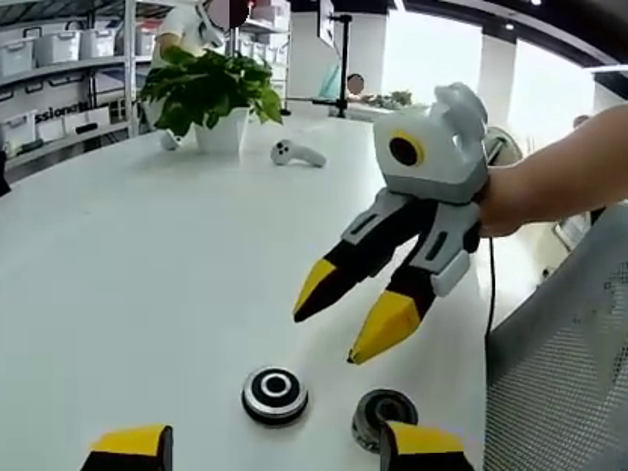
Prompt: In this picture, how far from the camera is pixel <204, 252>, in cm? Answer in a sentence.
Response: The range from the camera to pixel <204, 252> is 36.1 centimetres.

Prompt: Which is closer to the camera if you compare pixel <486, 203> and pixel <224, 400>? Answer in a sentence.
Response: In the comparison between pixel <486, 203> and pixel <224, 400>, the closer to the camera is pixel <224, 400>.

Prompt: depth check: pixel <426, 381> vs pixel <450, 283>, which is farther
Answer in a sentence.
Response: When pixel <426, 381> and pixel <450, 283> are compared by camera distance, the farther is pixel <426, 381>.

